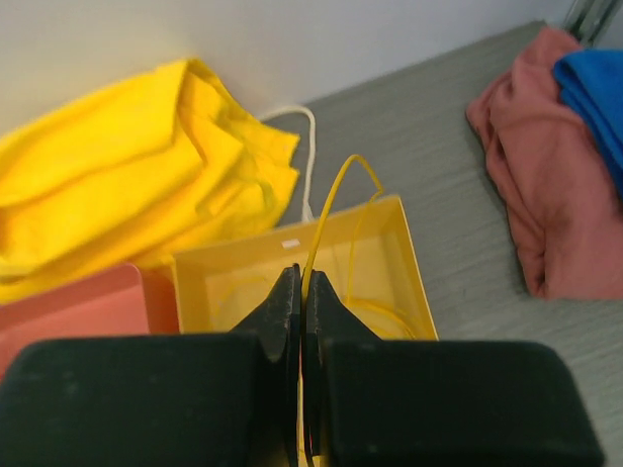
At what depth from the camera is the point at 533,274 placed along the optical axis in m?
0.302

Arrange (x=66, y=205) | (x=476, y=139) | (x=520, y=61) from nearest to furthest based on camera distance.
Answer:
(x=66, y=205), (x=520, y=61), (x=476, y=139)

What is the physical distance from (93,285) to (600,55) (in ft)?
1.424

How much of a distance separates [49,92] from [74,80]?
24 mm

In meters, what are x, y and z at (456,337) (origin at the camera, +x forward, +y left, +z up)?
(0.315, -0.116, -0.083)

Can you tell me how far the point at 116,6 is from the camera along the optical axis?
11.15 inches

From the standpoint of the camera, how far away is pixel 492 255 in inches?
13.19

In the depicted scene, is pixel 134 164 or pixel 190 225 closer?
pixel 134 164

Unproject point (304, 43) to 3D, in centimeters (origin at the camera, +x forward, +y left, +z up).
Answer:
(36.1, 0.6, 17.4)

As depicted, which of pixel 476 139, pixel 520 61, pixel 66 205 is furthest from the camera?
pixel 476 139

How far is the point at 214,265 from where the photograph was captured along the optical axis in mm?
342

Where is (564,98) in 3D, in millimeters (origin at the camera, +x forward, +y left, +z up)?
(298, -194, 103)

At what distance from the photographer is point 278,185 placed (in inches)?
14.86

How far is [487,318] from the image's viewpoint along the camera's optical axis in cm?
31.6

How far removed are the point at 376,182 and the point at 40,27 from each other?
287 mm

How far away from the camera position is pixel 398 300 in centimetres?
33.1

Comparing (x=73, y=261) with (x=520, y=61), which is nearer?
(x=73, y=261)

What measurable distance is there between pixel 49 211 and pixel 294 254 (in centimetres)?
19.5

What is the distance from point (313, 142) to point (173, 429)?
15.23 inches

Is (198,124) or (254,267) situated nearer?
(198,124)

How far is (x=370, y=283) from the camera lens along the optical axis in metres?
0.341

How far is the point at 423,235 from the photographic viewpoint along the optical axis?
0.352 meters

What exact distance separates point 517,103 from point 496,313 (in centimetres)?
17.0
